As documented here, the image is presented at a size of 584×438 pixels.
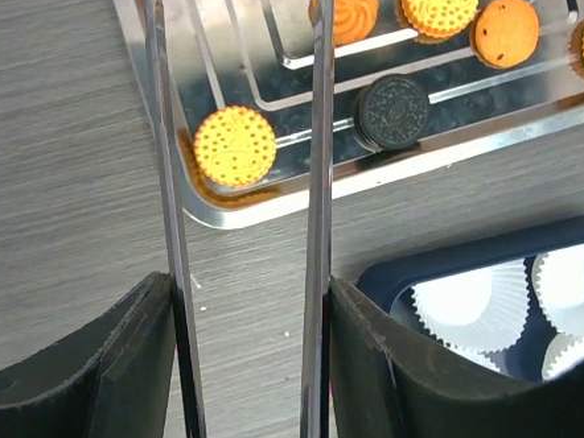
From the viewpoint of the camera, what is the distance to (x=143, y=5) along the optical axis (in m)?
0.30

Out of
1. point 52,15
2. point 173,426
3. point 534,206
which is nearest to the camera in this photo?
point 52,15

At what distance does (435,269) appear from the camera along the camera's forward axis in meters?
0.29

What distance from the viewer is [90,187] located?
0.31m

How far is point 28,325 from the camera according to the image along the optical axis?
304 millimetres

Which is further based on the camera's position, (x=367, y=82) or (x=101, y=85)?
(x=367, y=82)

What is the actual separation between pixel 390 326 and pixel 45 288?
0.865 ft

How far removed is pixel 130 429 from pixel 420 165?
10.67 inches

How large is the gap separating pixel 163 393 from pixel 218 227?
7.46 inches

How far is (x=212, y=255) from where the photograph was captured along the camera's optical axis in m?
0.32

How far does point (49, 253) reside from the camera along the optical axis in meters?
0.30

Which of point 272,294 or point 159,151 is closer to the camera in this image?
point 159,151

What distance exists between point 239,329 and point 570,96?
26.4 cm

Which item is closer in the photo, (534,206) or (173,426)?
(173,426)

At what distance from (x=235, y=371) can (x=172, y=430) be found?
5.5 cm

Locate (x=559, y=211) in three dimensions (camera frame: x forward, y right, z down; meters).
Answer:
(0.356, 0.178, -0.005)

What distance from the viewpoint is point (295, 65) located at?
0.32 meters

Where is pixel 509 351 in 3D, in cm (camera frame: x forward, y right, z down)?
(35.4, 14.5, 8.9)

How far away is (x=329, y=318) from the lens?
13.2 centimetres

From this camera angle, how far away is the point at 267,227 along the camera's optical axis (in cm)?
32.5

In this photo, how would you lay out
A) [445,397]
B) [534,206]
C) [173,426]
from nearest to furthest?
[445,397]
[173,426]
[534,206]

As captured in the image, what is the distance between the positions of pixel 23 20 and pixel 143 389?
0.907 feet

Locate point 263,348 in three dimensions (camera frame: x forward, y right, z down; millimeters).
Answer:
(329, -18, 83)
